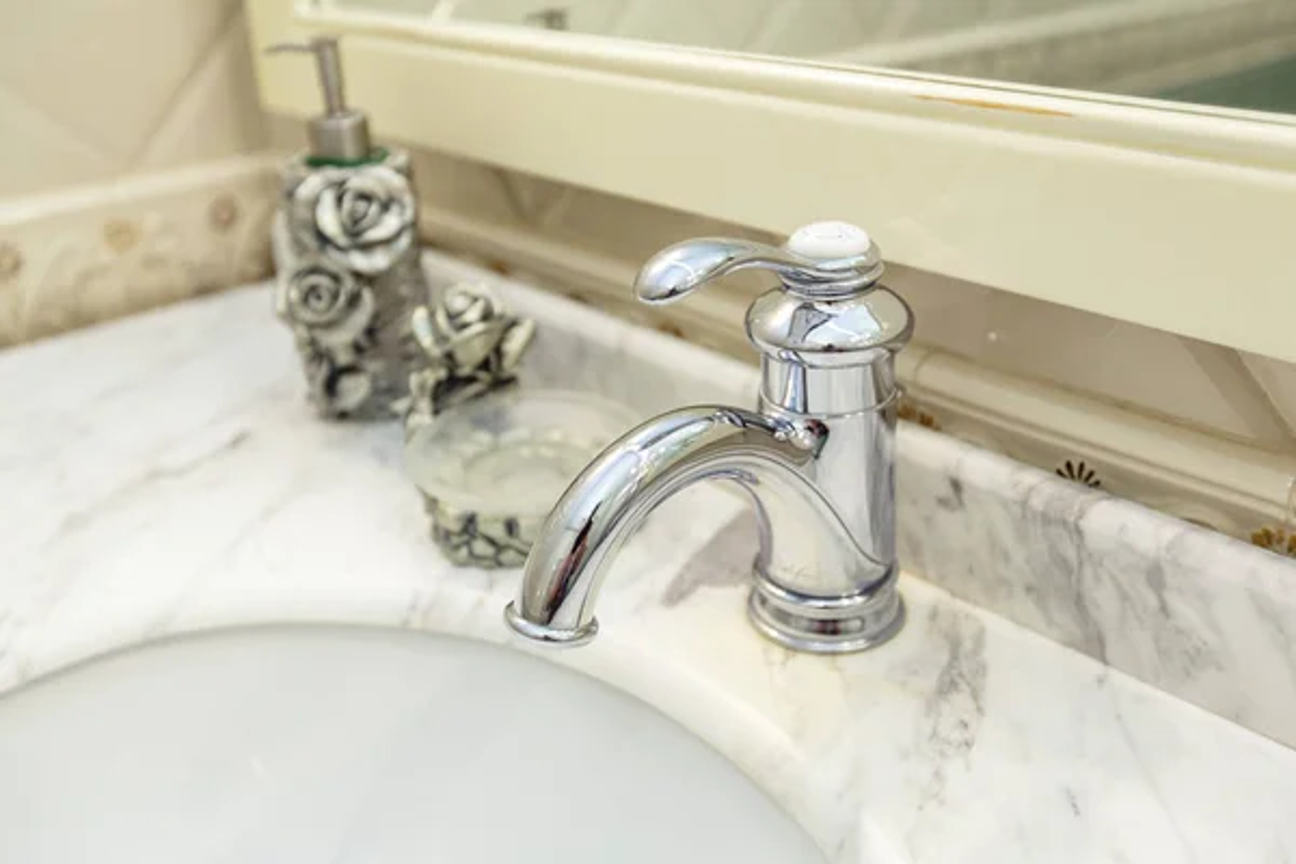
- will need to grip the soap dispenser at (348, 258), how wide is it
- 6.6cm
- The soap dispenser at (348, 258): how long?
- 17.5cm
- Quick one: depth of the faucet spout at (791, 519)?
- 71.9cm
